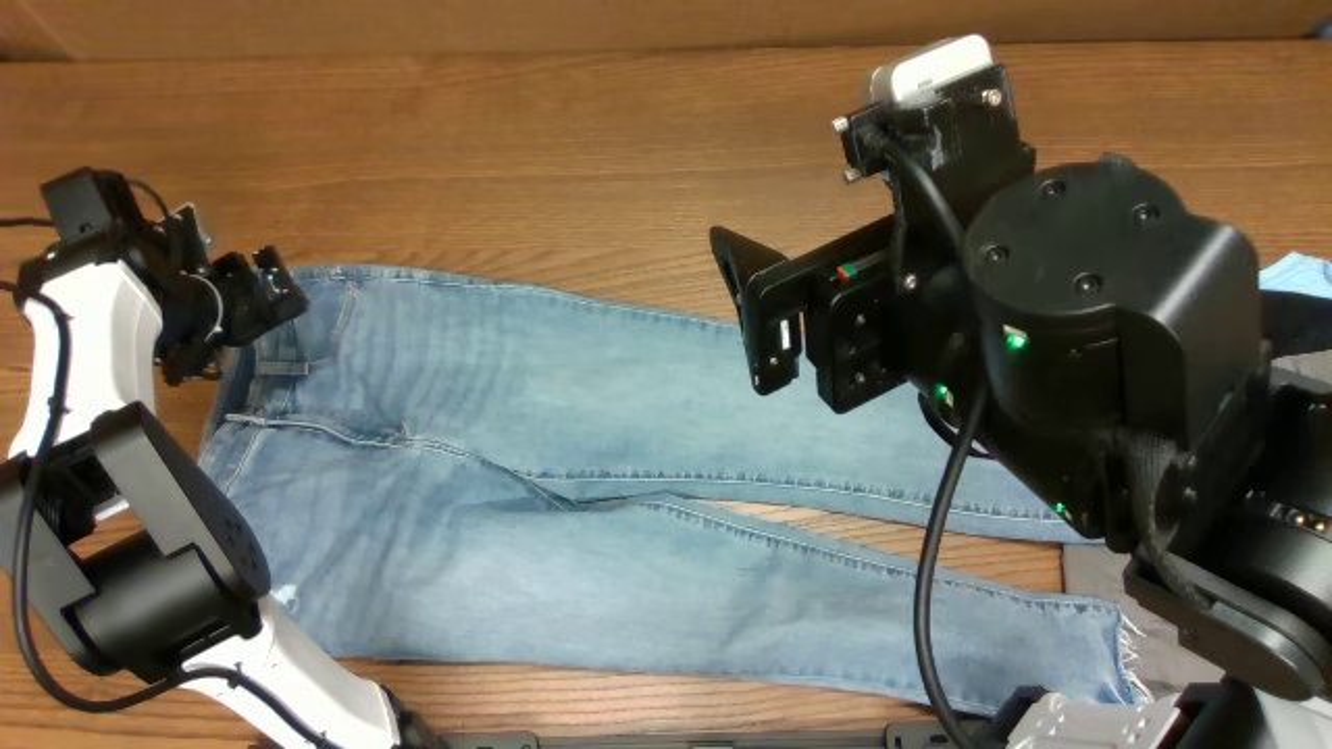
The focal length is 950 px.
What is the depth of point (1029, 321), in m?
0.253
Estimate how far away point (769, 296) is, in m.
0.368
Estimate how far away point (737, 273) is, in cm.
37.6
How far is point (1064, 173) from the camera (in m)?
0.271
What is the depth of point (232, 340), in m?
0.794
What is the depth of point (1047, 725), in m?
0.640
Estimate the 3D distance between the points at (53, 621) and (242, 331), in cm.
36.5
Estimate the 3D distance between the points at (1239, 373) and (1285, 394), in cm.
3.6
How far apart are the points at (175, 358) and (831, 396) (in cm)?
63.2
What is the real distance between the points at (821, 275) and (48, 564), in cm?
39.6
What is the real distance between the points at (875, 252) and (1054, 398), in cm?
11.0
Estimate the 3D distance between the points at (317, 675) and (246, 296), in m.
0.344
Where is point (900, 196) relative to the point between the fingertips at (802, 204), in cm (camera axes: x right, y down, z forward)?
4.9, -0.5, 0.7
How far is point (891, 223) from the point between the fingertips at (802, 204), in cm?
8.5
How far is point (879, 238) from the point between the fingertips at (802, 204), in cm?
9.0
